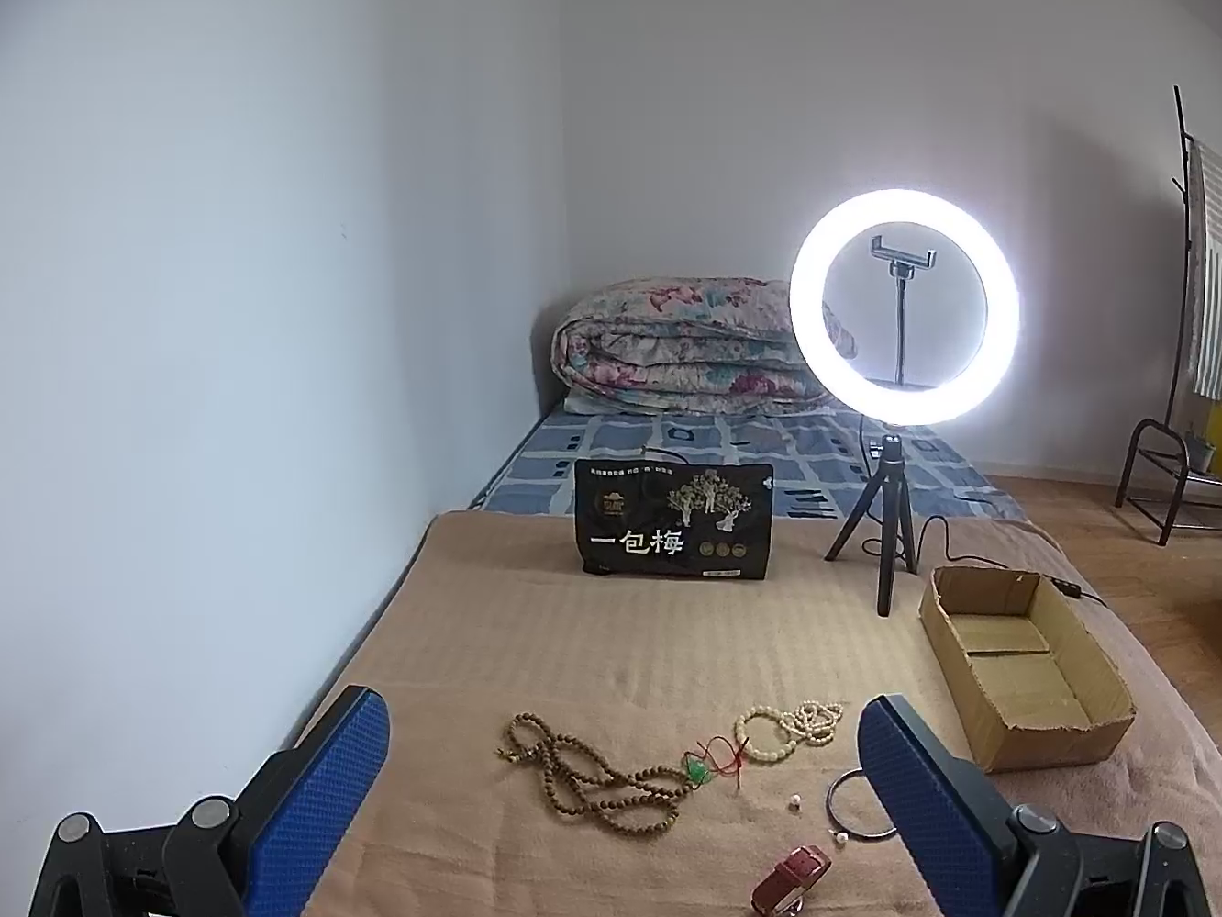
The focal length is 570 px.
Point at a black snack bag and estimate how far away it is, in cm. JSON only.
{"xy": [674, 520], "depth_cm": 67.0}
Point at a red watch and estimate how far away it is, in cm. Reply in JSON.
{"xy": [789, 882], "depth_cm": 29.0}
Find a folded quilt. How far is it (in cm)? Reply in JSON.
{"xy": [680, 345], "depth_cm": 129.9}
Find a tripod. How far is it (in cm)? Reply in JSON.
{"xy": [890, 493], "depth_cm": 60.3}
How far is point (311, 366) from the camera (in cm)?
49.2
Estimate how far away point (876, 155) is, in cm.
137.5
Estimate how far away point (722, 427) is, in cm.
128.6
